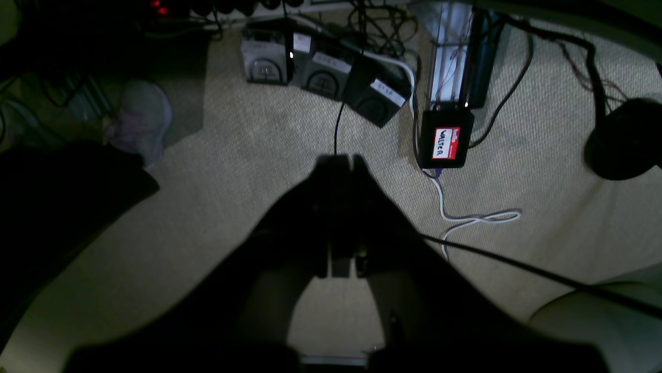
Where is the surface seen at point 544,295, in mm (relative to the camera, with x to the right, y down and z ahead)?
(754, 384, 983)

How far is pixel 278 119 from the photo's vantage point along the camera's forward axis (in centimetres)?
71.8

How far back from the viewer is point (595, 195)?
30.18 inches

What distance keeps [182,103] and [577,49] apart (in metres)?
0.905

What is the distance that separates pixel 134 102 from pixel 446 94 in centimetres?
69.4

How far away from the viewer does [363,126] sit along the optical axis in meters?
0.720

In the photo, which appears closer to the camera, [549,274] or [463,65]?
[463,65]

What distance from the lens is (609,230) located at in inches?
32.25

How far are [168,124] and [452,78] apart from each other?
0.694m

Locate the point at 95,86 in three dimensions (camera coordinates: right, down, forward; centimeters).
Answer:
(-52.6, -22.3, 65.0)

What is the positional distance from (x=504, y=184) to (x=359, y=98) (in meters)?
0.478

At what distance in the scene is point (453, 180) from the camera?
79.2cm

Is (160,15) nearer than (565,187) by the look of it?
Yes

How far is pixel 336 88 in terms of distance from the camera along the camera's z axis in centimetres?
63.5

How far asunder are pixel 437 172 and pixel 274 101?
0.463 m

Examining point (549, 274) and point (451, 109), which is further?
point (549, 274)

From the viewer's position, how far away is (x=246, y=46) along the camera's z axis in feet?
2.019

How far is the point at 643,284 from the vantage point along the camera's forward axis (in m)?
0.906

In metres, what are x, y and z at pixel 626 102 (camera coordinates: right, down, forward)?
(0.674, -0.191, 0.628)

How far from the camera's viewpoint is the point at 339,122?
28.37 inches

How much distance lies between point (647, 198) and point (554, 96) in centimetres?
44.2
